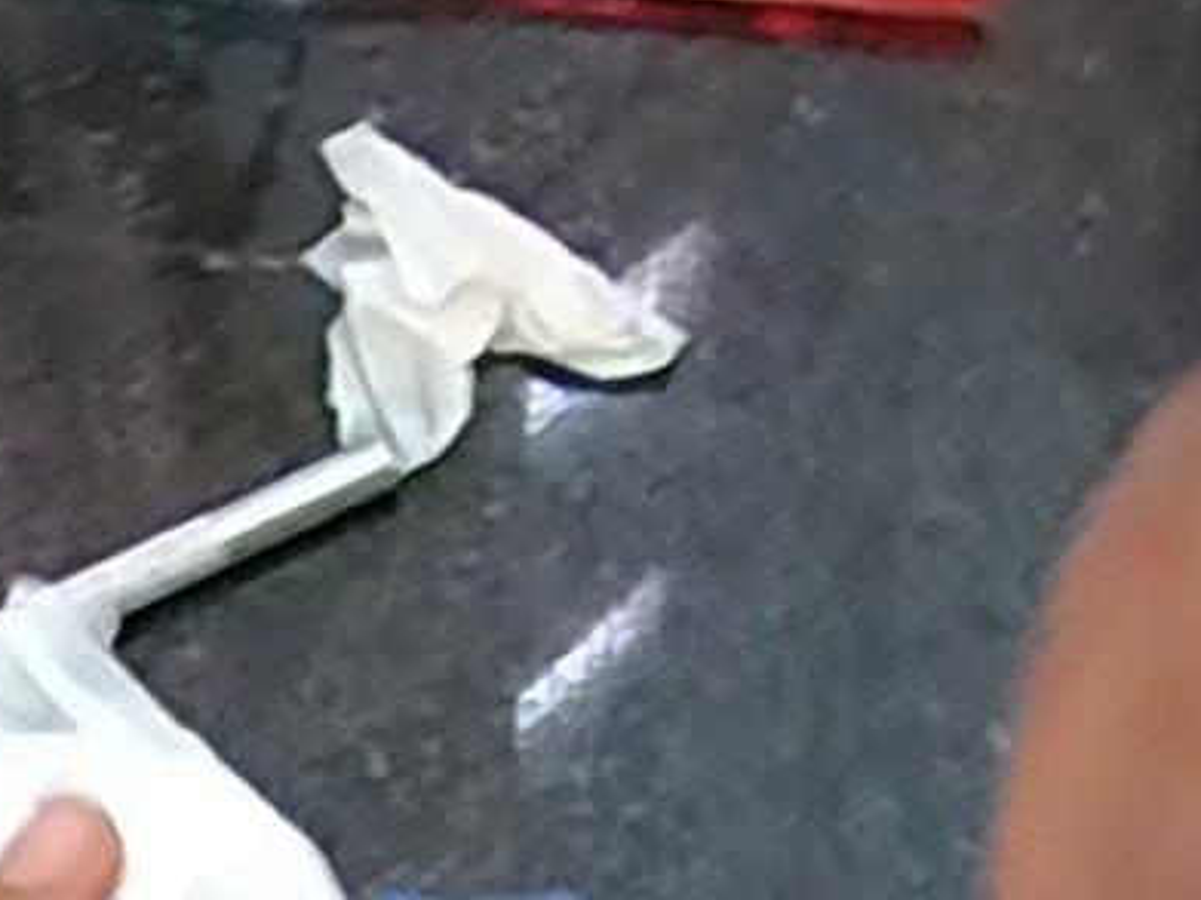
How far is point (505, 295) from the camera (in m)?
0.352
